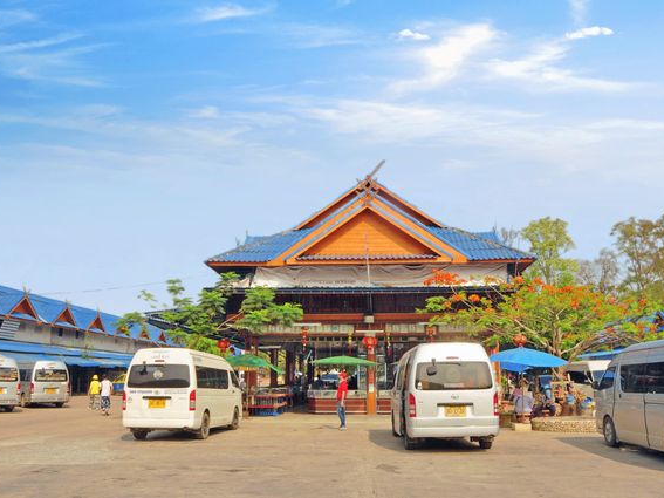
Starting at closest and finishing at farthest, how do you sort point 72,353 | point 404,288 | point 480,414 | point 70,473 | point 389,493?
point 389,493
point 70,473
point 480,414
point 404,288
point 72,353

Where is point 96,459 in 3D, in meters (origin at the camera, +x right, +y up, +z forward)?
(-4.46, -3.99, 13.44)

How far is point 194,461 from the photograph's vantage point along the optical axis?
13242 mm

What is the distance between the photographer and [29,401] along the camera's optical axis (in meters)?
32.9

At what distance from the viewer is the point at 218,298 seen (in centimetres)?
2631

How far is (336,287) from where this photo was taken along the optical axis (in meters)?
27.4

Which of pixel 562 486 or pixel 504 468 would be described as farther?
pixel 504 468

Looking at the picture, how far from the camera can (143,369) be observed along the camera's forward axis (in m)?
17.3

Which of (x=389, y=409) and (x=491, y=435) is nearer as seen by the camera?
(x=491, y=435)

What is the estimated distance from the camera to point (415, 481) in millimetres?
10762

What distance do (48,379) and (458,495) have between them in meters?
28.2

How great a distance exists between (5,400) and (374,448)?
1985cm

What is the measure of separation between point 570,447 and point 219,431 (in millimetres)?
9934

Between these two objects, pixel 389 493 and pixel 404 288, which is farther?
pixel 404 288

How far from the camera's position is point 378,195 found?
3050 centimetres

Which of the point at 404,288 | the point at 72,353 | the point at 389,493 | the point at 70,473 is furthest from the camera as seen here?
the point at 72,353

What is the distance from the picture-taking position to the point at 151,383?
1717cm

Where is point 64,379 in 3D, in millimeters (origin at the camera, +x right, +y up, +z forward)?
(-12825, -6246, 34087)

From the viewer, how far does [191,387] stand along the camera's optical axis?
55.8 ft

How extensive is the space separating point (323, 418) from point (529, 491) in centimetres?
1711

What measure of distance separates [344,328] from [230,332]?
17.3ft

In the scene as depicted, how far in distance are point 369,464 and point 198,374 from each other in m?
6.26

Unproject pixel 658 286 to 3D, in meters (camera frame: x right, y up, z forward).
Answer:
(27.91, -3.20, 60.15)
